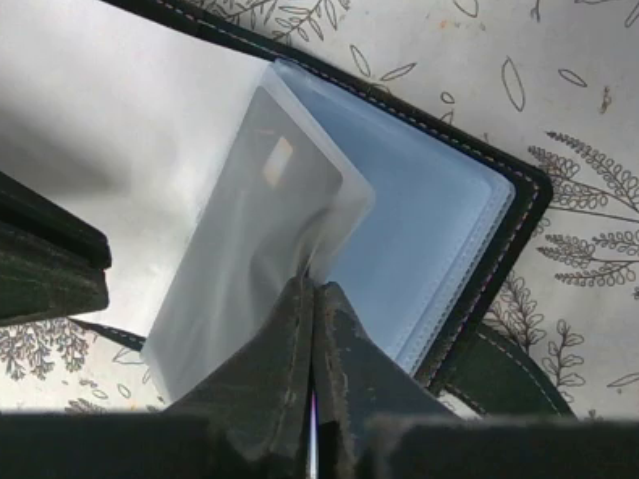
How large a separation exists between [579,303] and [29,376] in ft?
0.60

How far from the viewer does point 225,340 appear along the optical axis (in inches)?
6.54

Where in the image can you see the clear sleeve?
(249, 228)

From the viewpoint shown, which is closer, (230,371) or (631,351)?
(230,371)

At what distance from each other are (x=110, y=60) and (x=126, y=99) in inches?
0.40

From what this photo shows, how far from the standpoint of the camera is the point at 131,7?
0.20 meters

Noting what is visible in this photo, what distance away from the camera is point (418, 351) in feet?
0.61

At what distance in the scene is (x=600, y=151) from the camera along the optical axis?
0.17 m

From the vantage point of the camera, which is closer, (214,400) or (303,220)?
(214,400)

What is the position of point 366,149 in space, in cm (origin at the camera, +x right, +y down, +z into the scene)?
(1.2, -2.3, 18.0)

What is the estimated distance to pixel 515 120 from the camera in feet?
0.56

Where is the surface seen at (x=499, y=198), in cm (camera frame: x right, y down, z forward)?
(4.4, -1.0, 17.3)

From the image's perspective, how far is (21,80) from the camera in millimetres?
174

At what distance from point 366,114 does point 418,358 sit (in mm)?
66

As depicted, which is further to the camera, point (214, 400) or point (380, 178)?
point (380, 178)

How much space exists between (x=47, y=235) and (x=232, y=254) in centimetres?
4.3

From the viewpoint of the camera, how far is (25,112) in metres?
0.18

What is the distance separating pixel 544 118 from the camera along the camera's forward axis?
0.17 metres
